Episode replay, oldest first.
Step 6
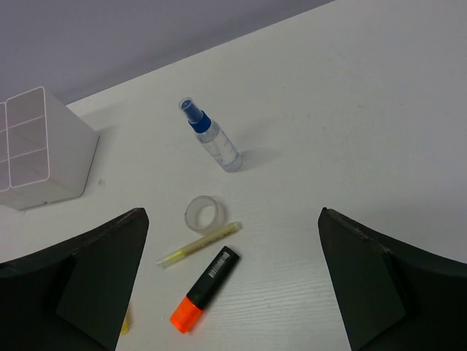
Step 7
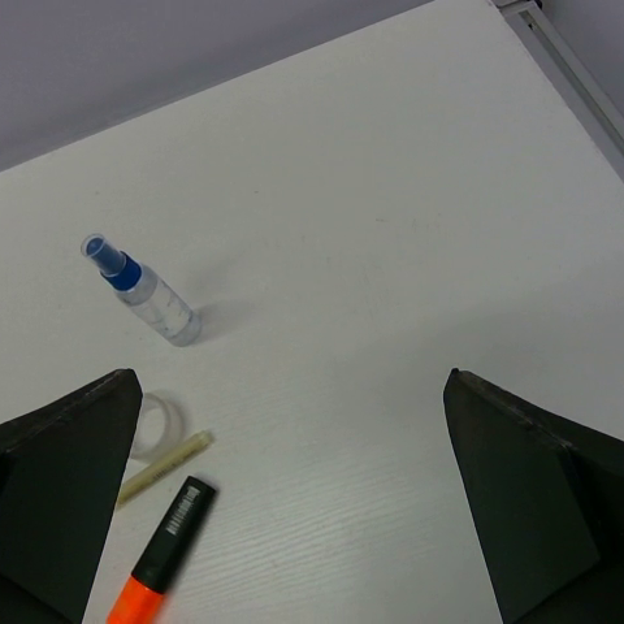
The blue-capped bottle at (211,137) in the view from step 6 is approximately 0.031 meters in width.
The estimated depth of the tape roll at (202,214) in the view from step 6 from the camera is 0.391 meters.
